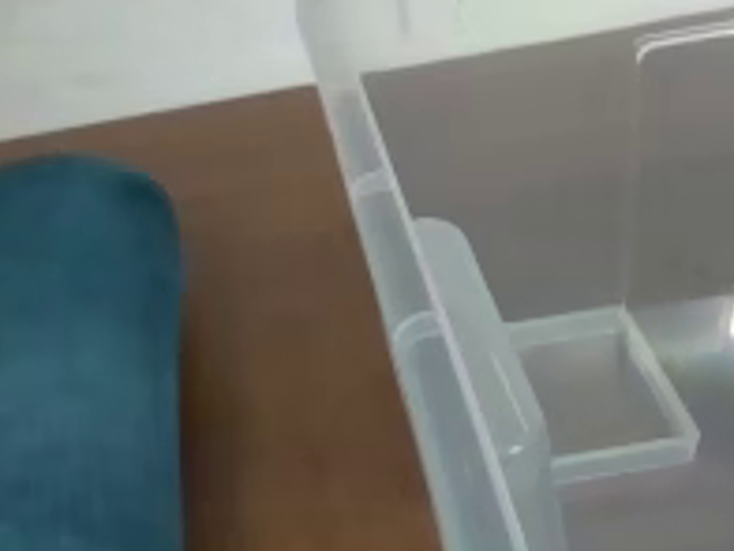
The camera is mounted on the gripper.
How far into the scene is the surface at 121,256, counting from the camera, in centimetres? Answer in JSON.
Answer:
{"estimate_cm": 40.4}
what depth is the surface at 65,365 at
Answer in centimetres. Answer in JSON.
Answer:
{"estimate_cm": 35.4}
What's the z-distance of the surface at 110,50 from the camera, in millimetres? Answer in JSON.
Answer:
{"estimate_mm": 604}
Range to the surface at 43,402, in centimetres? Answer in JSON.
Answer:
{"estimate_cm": 34.1}
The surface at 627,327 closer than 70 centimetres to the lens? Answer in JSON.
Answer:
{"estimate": true}
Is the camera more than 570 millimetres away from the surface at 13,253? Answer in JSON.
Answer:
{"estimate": false}
